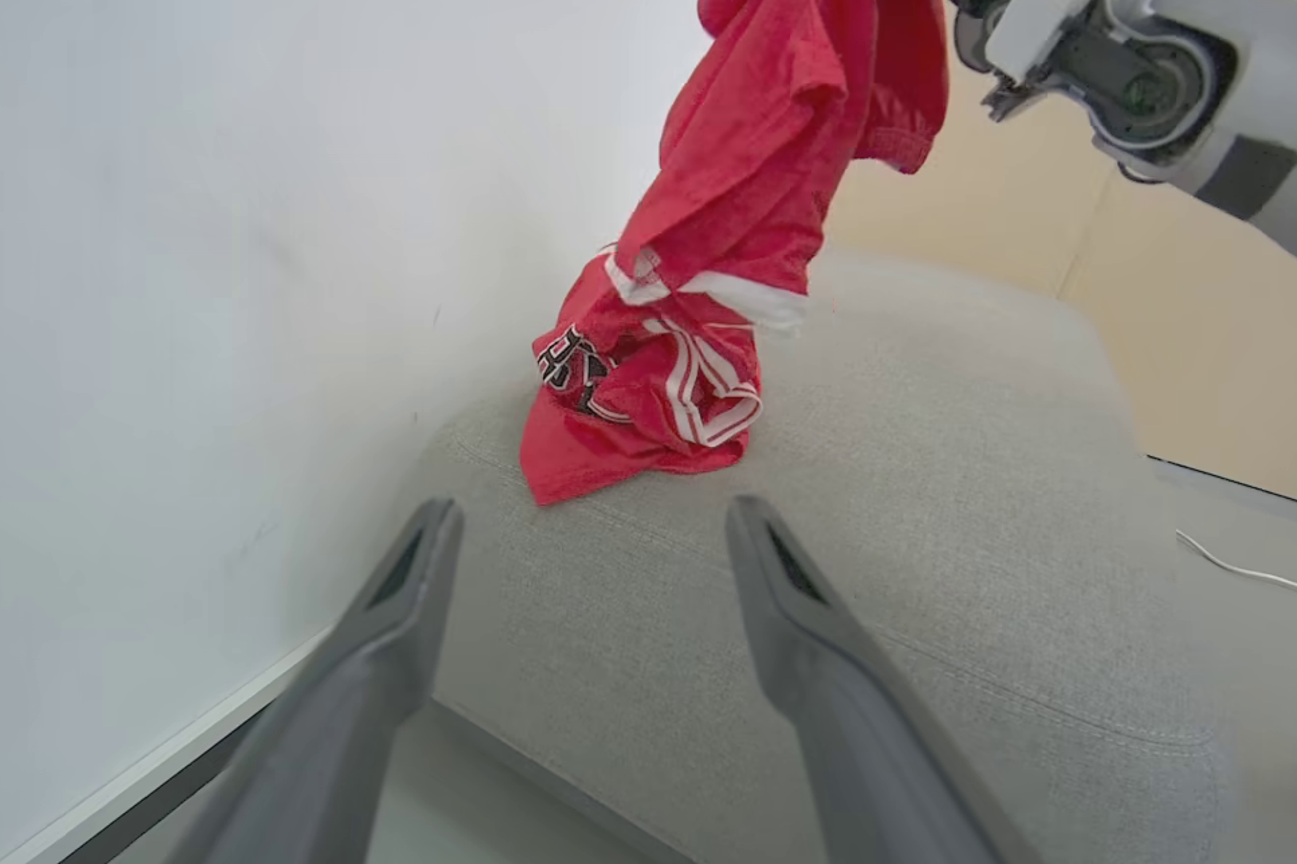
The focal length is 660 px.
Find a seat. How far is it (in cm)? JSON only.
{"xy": [924, 560], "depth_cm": 37.8}
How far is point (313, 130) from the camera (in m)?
0.45
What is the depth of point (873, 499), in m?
0.41
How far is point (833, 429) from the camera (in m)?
0.47
